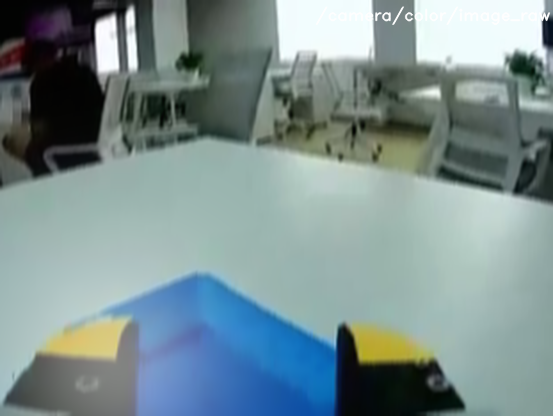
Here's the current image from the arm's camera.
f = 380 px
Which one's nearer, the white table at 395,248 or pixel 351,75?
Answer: the white table at 395,248
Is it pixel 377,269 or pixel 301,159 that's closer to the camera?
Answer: pixel 377,269
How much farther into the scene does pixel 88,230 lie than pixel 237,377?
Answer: approximately 8.9in
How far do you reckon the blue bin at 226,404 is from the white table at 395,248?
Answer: approximately 10.9in
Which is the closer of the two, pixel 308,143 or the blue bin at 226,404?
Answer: the blue bin at 226,404
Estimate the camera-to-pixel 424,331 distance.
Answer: approximately 11.6in
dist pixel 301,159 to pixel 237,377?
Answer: approximately 23.4in
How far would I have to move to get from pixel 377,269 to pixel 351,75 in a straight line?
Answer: approximately 175.5in
